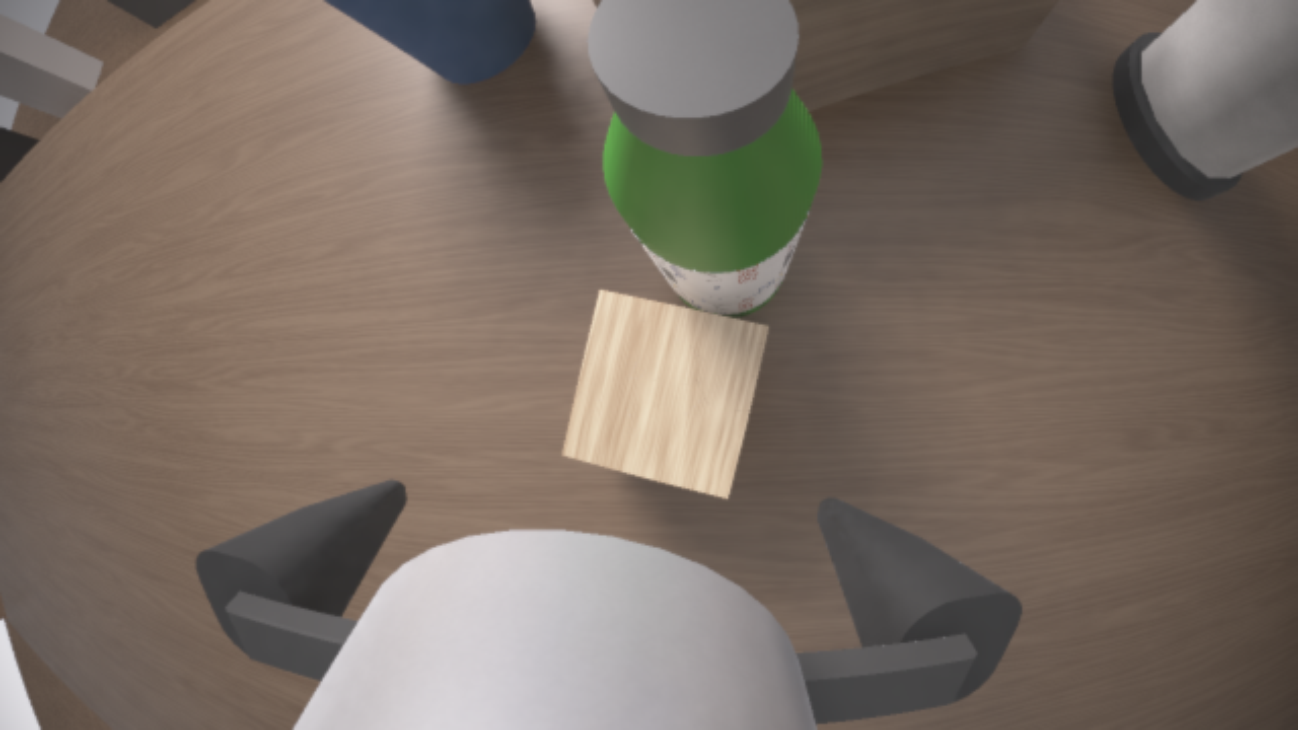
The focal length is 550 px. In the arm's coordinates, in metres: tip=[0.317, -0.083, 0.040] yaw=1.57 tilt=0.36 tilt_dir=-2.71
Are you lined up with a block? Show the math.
Block: pixel (666, 392)
Spot straight below the gripper: (660, 459)
Gap right in the image ~ 0.008 m
Gap up in the image ~ 0.028 m
Image right, in the arm's axes = (cos(yaw), sin(yaw)) = (cos(1.57), sin(1.57)) = (0.001, 1.000)
Image up, in the arm's axes = (-sin(yaw), cos(yaw)) = (-1.000, 0.001)
Move = gap right * image right + gap up * image up = 0.008 * (0.001, 1.000) + 0.028 * (-1.000, 0.001) = (-0.028, 0.008) m
Goal = tip + move = (0.317, -0.083) + (-0.028, 0.008) = (0.289, -0.075) m
Distance to move = sqrt((-0.028)**2 + 0.008**2) = 0.029 m
Lined up (within 0.02 m)? 0.029 >= 0.02, so no
